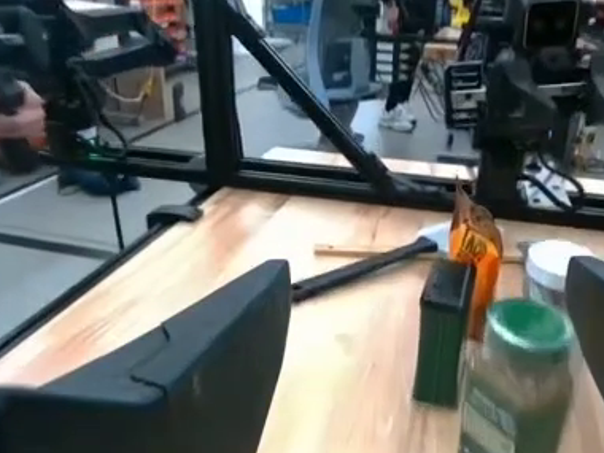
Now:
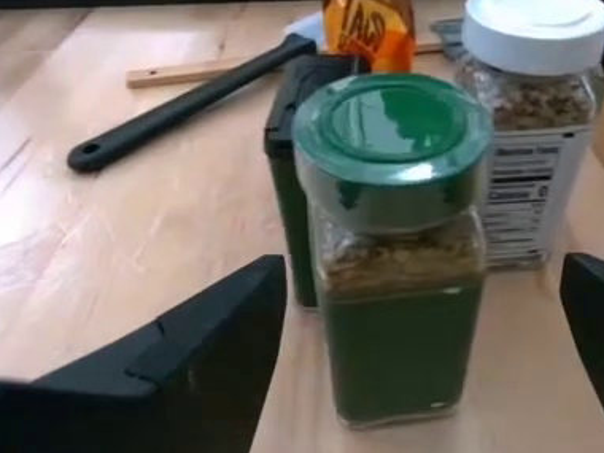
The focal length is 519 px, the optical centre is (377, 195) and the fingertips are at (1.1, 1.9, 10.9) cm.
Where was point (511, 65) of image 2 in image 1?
[546, 284]
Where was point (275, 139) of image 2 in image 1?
[427, 300]
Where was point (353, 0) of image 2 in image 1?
[469, 231]
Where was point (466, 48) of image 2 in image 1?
[527, 272]
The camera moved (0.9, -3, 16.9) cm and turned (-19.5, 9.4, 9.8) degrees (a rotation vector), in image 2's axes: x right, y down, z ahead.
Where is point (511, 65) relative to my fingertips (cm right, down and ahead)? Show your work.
Same point in image 1: (546, 284)
Lens distortion: small
Corrected for the turn = (546, 284) rotated by (19.5, -9.4, -9.8) degrees = (454, 84)
Shift in x = 454 − 511 = -57 px
Pixels from centre = 454 − 377 = 77 px
Depth = (focal length × move right − pixels from centre × move ahead) ÷ shift = (519 × 0.9 − 77 × 16.9) ÷ (-57) = (467.1 − 1301.3) ÷ (-57) = -834.2 ÷ (-57) = 14.6 cm
Right of the camera = (x − centre x) × depth ÷ focal length = (511 − 377) × 14.6 ÷ 519 = 3.8 cm
Down from the camera = (y − centre y) × depth ÷ focal length = (65 − 195) × 14.6 ÷ 519 = -3.7 cm
Offset = (right, down, depth) − fingertips = (3.8, -3.7, 14.6) − (1.1, 1.9, 10.9) = (2.7, -5.6, 3.7) cm
Between the fingers? no
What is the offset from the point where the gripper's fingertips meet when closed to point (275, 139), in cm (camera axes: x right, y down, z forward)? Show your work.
Same point in image 1: (427, 300)
Lens distortion: small
Corrected for the turn = (427, 300) rotated by (19.5, -9.4, -9.8) degrees = (343, 119)
Shift in x = 343 − 275 = 68 px
Pixels from centre = 343 − 377 = -34 px
Depth = (focal length × move right − pixels from centre × move ahead) ÷ shift = (519 × 0.9 − (-34) × 16.9) ÷ 68 = (467.1 − (-574.6)) ÷ 68 = 1041.7 ÷ 68 = 15.3 cm
Right of the camera = (x − centre x) × depth ÷ focal length = (275 − 377) × 15.3 ÷ 519 = -3.0 cm
Down from the camera = (y − centre y) × depth ÷ focal length = (139 − 195) × 15.3 ÷ 519 = -1.7 cm
Offset = (right, down, depth) − fingertips = (-3.0, -1.7, 15.3) − (1.1, 1.9, 10.9) = (-4.1, -3.6, 4.4) cm
Between the fingers? no
